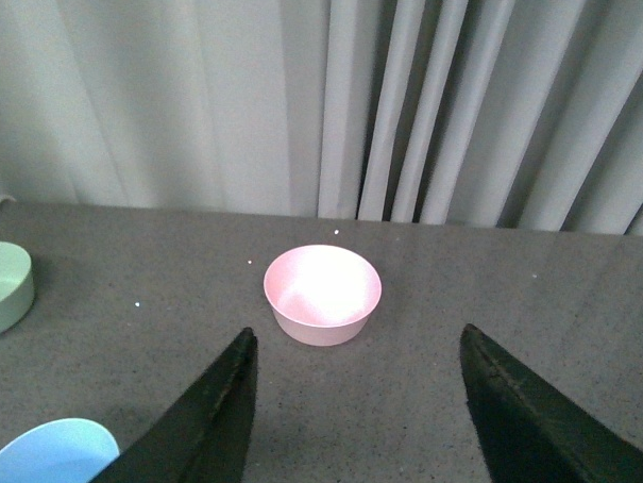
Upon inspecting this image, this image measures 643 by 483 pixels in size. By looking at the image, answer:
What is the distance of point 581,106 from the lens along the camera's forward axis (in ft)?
1.668

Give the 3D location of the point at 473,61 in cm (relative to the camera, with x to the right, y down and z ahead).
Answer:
(16.4, -19.4, 45.4)

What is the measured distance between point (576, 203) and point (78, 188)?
71.9 centimetres

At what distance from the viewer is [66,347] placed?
0.403m

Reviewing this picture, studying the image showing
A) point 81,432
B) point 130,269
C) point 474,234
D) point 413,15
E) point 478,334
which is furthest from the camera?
point 474,234

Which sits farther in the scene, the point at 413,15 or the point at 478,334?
the point at 413,15

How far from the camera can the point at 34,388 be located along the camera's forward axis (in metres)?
0.366

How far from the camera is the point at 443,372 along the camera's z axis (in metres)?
0.401

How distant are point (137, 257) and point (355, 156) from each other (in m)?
0.297

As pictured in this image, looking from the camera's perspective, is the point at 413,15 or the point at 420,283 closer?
the point at 413,15

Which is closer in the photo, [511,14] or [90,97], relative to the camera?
[511,14]

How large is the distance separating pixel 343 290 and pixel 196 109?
0.281 meters

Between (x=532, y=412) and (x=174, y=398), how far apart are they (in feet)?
1.165

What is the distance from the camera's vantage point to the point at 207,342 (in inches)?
16.40

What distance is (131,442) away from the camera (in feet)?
1.093

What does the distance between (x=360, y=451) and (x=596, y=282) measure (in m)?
0.377

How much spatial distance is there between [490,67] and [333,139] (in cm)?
18.9

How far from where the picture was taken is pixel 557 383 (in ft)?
1.304

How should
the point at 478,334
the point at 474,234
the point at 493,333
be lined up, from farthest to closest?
1. the point at 474,234
2. the point at 493,333
3. the point at 478,334

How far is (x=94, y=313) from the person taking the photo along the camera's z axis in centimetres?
43.9

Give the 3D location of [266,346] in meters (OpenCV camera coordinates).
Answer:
(-0.054, 0.103, 0.416)

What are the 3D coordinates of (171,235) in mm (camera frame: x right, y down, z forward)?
(-196, -8, 553)

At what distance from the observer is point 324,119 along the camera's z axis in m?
0.498
